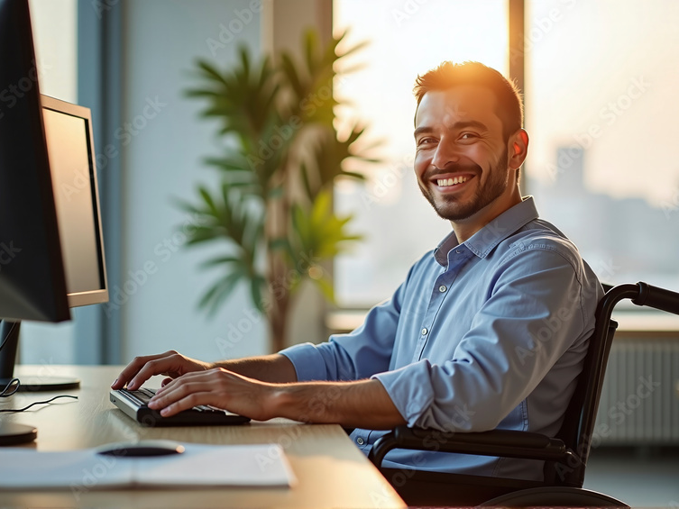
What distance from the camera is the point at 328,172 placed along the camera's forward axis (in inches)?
152

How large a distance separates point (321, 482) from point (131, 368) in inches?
27.7

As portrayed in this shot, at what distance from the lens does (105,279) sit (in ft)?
5.35

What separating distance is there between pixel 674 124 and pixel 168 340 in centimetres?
310

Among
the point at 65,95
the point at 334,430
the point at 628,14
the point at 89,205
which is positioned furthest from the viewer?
the point at 628,14

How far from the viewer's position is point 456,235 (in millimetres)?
1817

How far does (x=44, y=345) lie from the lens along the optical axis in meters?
3.50

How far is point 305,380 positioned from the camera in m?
1.82

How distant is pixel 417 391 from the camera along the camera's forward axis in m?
1.25

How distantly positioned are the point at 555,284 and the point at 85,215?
91cm

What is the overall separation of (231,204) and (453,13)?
1.87 m

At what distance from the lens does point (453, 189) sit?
1746 millimetres

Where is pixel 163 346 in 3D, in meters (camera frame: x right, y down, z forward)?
(-0.91, 0.48, 4.13)

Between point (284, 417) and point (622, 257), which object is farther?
point (622, 257)

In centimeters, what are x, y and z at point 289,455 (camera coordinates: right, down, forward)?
(-6, 26, 103)

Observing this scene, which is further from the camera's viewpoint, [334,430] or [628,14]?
[628,14]

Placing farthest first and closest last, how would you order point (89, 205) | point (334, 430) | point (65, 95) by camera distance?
1. point (65, 95)
2. point (89, 205)
3. point (334, 430)

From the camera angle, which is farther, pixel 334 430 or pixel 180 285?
pixel 180 285

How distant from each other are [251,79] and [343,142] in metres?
0.52

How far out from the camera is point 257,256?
388cm

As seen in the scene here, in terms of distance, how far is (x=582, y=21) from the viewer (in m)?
4.61

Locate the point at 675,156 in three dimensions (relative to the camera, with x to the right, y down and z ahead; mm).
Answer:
(1950, -570, 4598)

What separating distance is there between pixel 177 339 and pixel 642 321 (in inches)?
103
